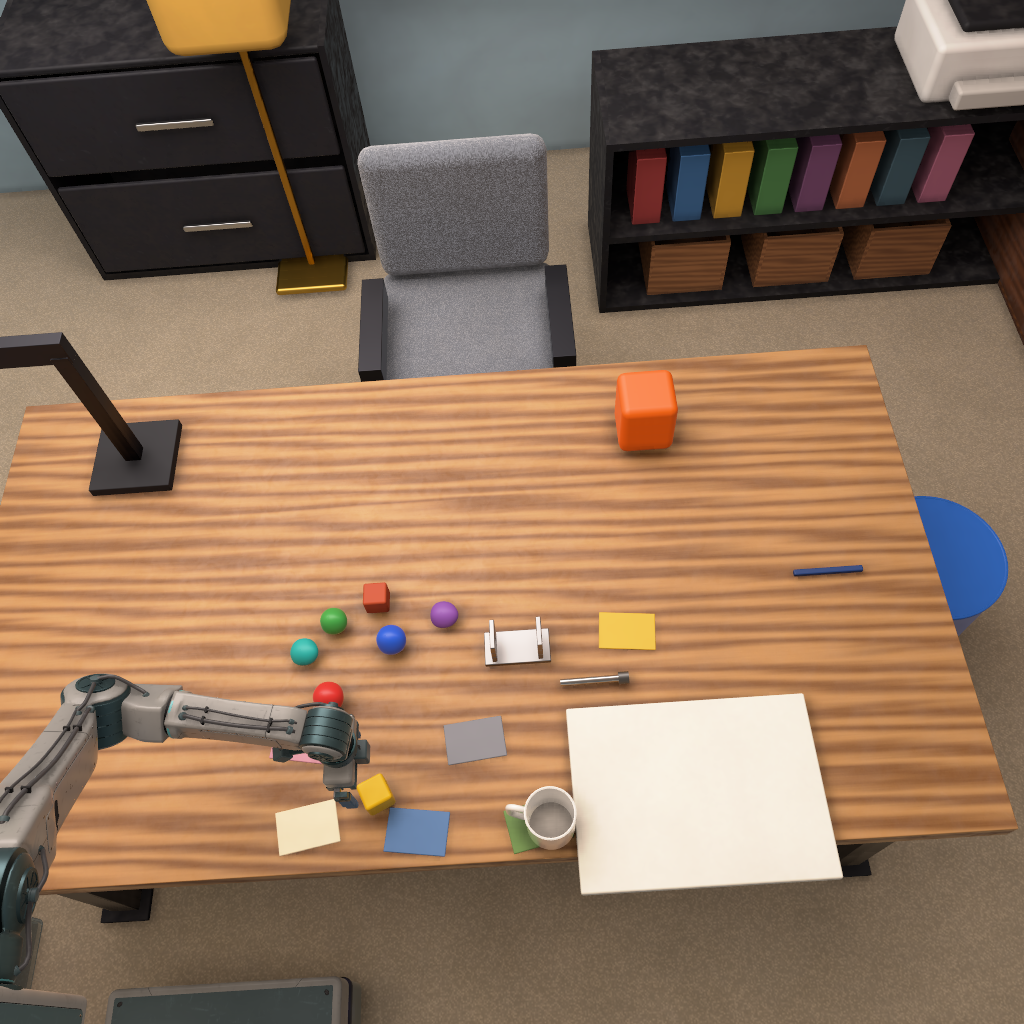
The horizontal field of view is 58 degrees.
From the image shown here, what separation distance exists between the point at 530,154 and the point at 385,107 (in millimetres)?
1438

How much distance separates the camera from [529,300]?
2.599 m

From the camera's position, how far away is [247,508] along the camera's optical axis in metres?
2.044

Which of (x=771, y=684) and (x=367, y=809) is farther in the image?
(x=771, y=684)

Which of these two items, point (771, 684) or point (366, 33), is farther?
point (366, 33)

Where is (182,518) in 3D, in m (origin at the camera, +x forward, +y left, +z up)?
(2.040, 0.723, -0.014)

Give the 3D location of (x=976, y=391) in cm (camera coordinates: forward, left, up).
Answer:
(300.8, -150.4, 39.0)

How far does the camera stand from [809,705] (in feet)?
5.768

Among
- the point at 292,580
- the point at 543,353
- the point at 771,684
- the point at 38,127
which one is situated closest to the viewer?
the point at 771,684

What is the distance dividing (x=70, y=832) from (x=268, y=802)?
0.366 meters

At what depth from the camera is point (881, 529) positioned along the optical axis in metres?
1.937

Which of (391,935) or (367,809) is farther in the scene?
(391,935)

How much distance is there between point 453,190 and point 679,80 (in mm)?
890

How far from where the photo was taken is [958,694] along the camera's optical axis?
1754mm

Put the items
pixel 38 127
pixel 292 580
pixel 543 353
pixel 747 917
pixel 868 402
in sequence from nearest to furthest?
pixel 292 580
pixel 868 402
pixel 747 917
pixel 543 353
pixel 38 127

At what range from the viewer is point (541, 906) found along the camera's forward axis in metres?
2.302

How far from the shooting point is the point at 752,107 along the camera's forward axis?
8.866 feet

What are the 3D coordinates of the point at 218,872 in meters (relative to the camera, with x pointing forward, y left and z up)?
(1.662, 0.525, -0.645)

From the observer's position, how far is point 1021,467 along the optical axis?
112.50 inches

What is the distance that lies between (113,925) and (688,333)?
2.458 meters

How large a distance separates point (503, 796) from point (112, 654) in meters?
0.848

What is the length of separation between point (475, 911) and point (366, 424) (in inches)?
48.34

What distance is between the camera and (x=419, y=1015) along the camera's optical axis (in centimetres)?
219.6
